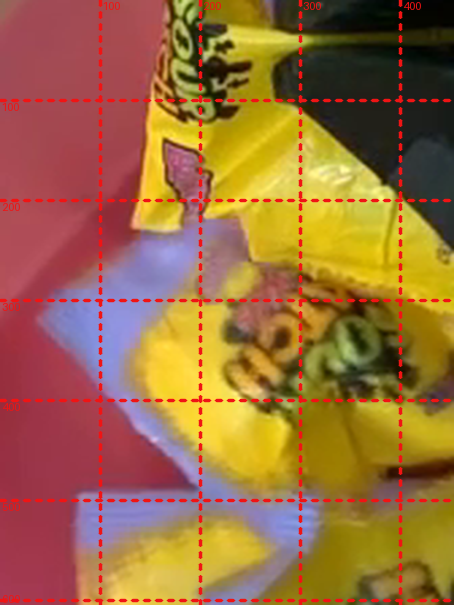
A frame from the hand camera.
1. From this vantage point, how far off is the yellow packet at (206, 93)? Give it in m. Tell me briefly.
Somewhere near 0.110 m.
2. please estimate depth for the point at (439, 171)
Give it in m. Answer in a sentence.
The camera is 0.066 m from the point at (439, 171).
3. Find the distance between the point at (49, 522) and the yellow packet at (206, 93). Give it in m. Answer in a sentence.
That's roughly 0.133 m.
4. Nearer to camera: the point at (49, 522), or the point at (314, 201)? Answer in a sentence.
That's the point at (314, 201).
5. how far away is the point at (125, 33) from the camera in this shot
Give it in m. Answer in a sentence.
Its depth is about 0.213 m.
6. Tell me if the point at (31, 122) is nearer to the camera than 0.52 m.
Yes.
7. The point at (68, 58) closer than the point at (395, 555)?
No.
